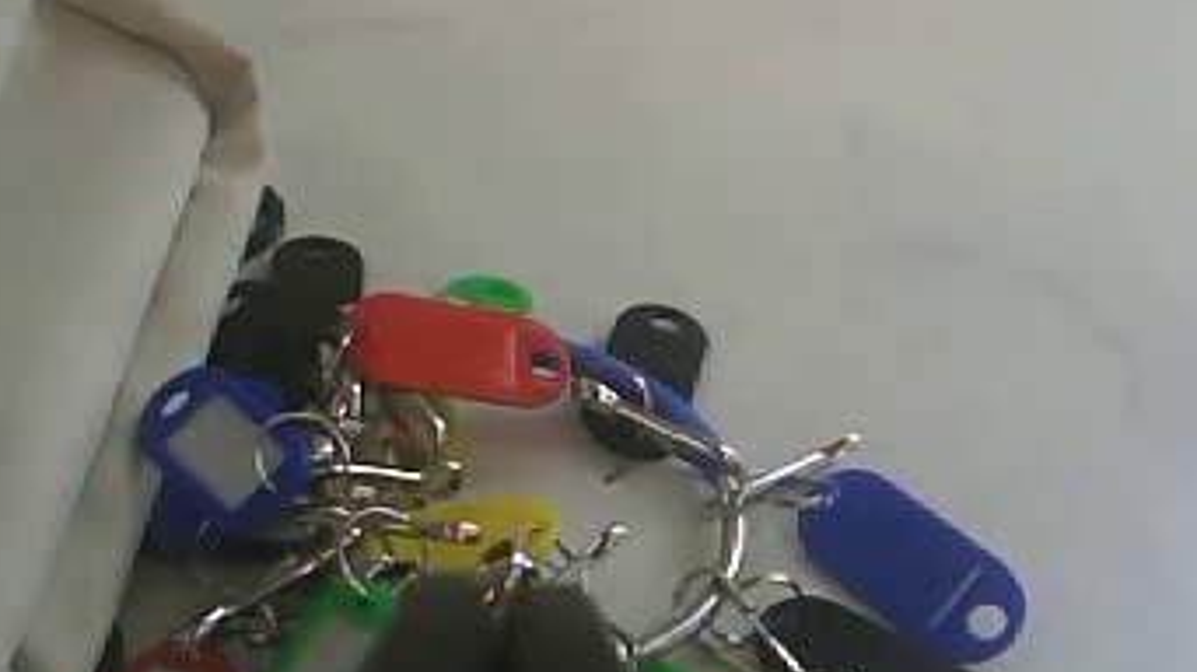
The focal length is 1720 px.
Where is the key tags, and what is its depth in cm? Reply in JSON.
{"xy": [460, 351], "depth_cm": 34.9}
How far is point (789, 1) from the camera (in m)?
0.505
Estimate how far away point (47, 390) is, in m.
0.322
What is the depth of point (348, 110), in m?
0.463
